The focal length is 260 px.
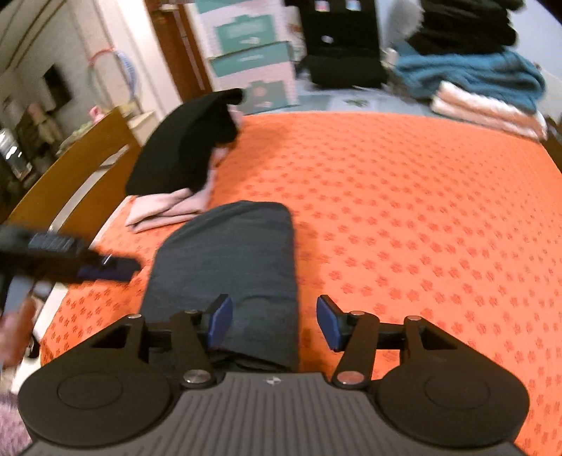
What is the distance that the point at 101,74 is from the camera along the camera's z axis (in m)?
2.06

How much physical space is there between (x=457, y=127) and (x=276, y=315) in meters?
0.48

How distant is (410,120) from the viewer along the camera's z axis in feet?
1.34

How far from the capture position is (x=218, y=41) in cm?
39.5

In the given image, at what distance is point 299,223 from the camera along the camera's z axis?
0.30 m

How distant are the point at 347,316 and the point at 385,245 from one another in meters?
0.19

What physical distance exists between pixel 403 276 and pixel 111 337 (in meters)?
0.24

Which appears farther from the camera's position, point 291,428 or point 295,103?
point 295,103

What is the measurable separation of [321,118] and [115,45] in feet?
9.19

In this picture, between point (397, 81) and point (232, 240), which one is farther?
point (397, 81)

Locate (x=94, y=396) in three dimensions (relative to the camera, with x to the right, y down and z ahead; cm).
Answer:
(-4.1, 3.5, 4.0)

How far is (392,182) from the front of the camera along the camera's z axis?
0.31m

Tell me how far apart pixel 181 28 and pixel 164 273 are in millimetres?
3660

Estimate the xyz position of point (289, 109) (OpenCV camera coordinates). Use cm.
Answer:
(2.9, -28.1, 51.6)

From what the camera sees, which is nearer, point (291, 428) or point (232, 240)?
point (291, 428)

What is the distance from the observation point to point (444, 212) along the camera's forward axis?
0.27 m

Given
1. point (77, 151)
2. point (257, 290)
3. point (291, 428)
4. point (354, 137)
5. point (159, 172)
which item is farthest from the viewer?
point (77, 151)

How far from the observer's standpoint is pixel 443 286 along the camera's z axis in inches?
8.37

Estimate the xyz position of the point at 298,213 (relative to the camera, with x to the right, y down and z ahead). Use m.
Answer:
(0.027, -0.031, 0.312)

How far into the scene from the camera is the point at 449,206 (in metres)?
0.27

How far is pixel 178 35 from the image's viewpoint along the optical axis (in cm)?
239.3

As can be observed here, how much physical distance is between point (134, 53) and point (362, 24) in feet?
7.86

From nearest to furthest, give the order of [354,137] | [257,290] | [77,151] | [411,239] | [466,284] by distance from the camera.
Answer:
[257,290] < [466,284] < [411,239] < [354,137] < [77,151]
